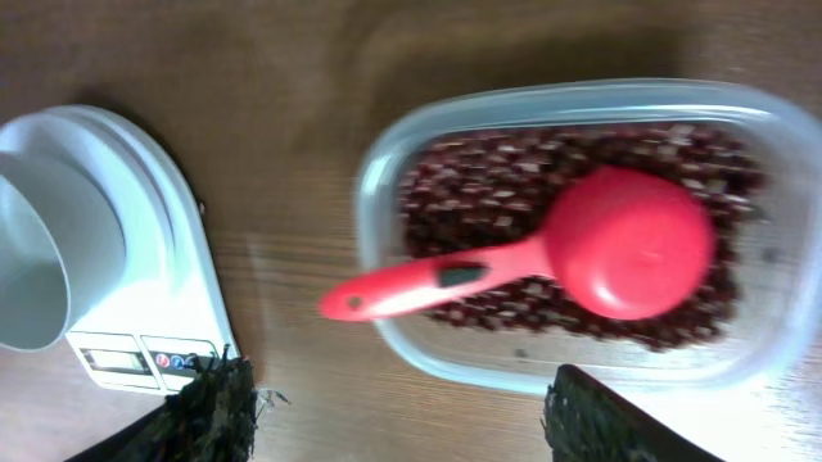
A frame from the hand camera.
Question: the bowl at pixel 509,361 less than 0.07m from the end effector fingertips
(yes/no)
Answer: No.

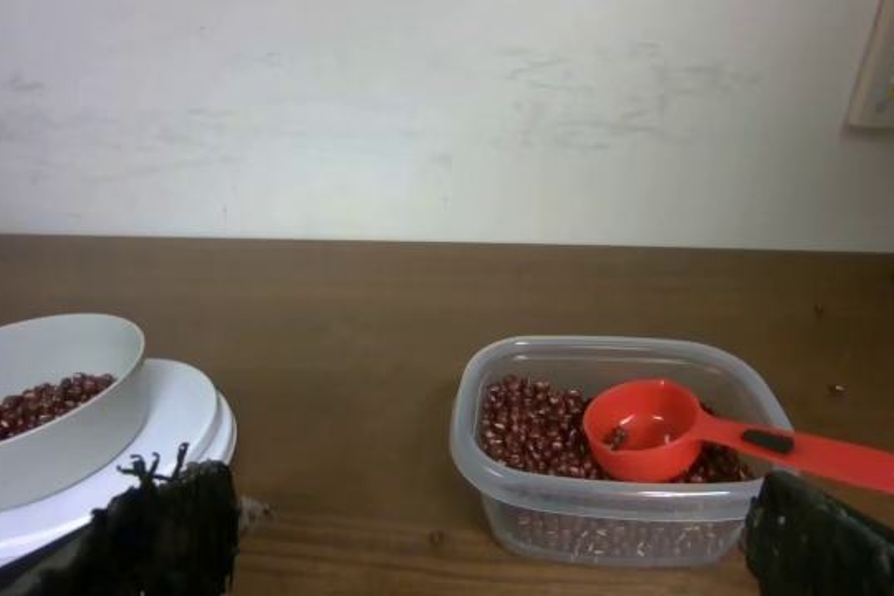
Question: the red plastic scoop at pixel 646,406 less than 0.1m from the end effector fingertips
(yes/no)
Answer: No.

